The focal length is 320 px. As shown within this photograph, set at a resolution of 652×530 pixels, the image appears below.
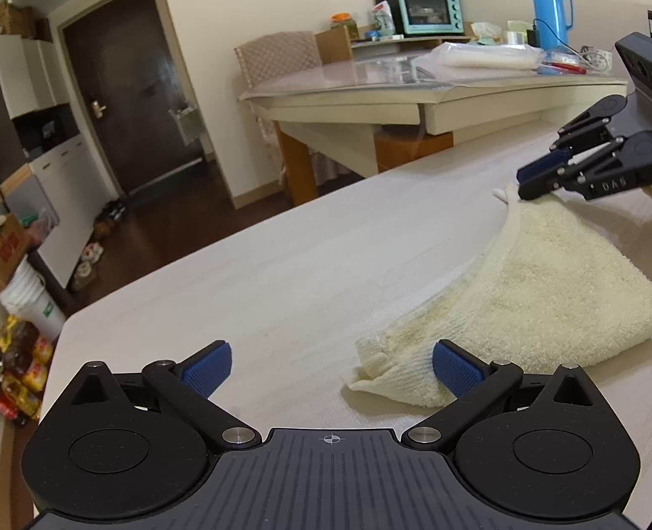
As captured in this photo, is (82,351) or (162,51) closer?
(82,351)

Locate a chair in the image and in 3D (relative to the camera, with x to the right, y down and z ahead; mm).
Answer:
(279, 59), at (-239, -1047, 1357)

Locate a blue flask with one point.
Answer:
(547,13)

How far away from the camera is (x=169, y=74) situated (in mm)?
2349

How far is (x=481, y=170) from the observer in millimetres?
320

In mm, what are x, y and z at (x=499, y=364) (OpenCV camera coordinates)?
(59, 34, 92)

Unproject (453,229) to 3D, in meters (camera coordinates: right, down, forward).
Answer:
(0.106, -0.029, 0.249)

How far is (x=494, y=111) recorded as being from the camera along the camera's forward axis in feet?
1.212

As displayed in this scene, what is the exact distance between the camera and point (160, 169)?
2.796 metres

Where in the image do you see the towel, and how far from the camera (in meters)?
(537, 292), 0.154 meters

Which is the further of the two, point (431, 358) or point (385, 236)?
point (385, 236)

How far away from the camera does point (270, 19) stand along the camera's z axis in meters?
1.299

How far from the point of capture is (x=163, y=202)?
237.4 centimetres

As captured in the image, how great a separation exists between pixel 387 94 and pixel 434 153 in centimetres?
9.9

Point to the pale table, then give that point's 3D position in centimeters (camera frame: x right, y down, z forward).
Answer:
(254, 292), at (-5.5, 2.2, 24.2)

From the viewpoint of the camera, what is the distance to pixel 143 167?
2.714 meters

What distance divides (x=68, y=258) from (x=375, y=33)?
2359 mm

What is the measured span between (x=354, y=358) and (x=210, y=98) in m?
1.715

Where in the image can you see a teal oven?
(431, 9)

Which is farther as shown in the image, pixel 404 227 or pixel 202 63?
pixel 202 63

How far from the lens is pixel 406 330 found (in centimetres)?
16.5

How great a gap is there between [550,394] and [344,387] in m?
0.114
